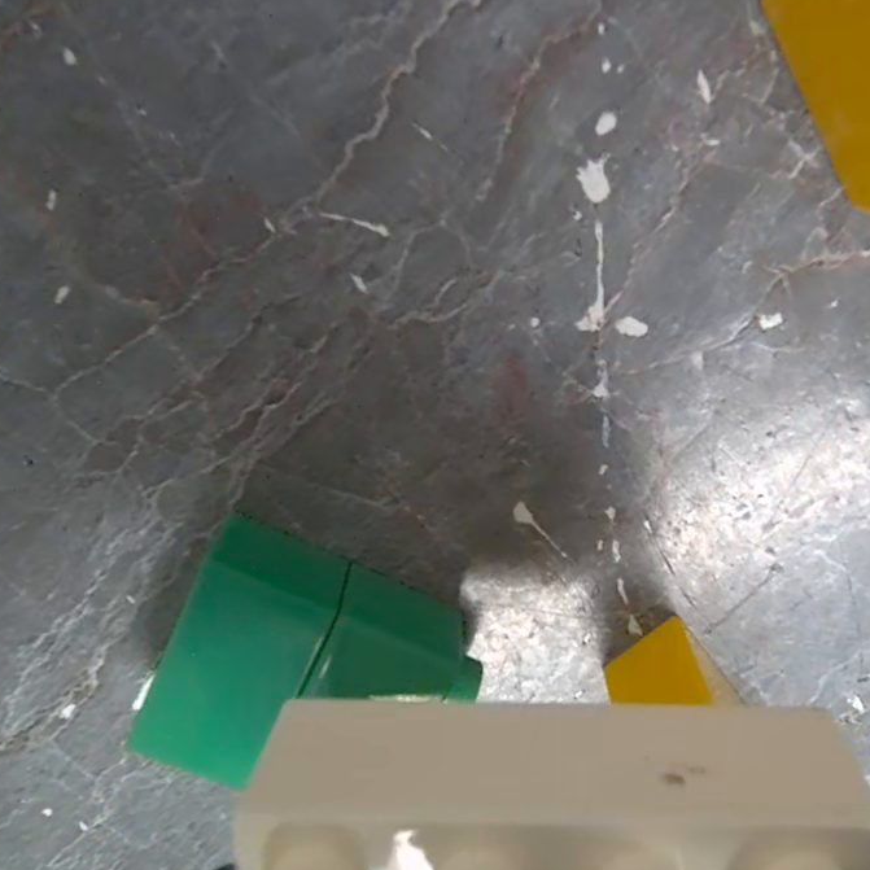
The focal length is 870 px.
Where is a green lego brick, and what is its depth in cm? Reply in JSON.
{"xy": [254, 625], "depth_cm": 11.8}
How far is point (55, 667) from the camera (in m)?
0.135
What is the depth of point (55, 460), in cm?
12.5
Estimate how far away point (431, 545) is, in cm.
13.5
